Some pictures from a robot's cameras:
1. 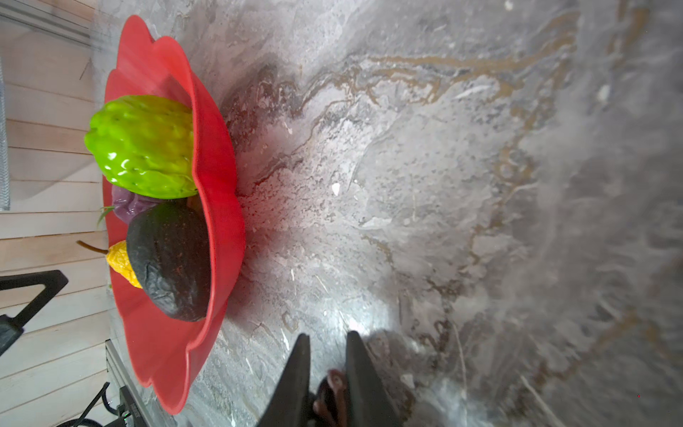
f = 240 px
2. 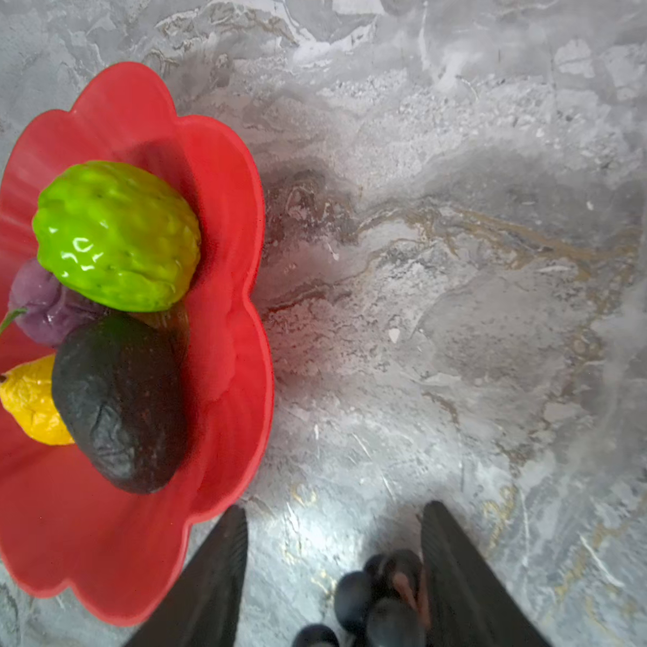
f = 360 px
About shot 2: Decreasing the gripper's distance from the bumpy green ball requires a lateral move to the left.
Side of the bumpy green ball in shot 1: left.
